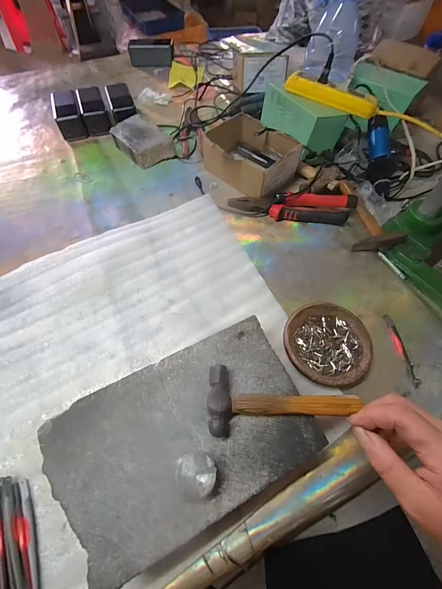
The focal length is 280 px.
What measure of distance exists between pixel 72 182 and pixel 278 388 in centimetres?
54.9

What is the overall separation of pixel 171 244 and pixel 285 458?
0.346m

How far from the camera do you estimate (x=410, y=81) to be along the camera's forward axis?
0.603 metres

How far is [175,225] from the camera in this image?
0.491 m

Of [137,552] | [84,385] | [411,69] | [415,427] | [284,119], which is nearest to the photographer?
[415,427]

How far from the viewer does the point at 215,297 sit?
413 millimetres

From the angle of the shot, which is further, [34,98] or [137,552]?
[34,98]

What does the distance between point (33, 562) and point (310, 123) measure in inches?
28.49

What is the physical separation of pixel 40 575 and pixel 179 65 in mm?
1081

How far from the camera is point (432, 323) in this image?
40.0 cm

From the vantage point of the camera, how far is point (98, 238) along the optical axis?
0.460 metres

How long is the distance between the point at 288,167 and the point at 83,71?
0.765 m

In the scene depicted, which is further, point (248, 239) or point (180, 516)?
point (248, 239)

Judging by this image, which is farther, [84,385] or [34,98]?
[34,98]

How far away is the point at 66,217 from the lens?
507 mm

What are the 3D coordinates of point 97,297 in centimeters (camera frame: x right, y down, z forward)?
(-18.0, 0.4, 40.7)

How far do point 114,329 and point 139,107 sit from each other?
63.1 centimetres

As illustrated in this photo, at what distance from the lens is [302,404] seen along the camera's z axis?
273mm

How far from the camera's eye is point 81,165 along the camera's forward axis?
58.8 cm

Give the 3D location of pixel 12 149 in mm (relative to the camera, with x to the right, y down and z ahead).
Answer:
(-460, -320, 614)

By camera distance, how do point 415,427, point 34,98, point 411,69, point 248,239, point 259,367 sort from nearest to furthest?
point 415,427 → point 259,367 → point 248,239 → point 411,69 → point 34,98

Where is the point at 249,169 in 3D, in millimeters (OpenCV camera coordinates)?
(50, -221, 490)

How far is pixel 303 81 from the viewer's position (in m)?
0.545
